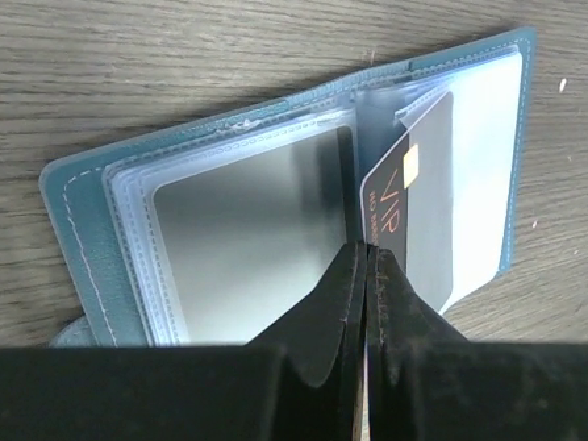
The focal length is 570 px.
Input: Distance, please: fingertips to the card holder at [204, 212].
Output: 41 mm
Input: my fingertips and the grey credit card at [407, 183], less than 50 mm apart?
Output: Yes
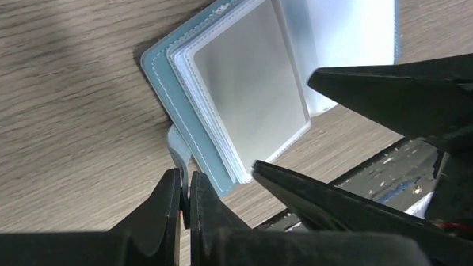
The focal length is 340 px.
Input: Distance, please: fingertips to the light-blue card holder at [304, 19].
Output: 104 mm
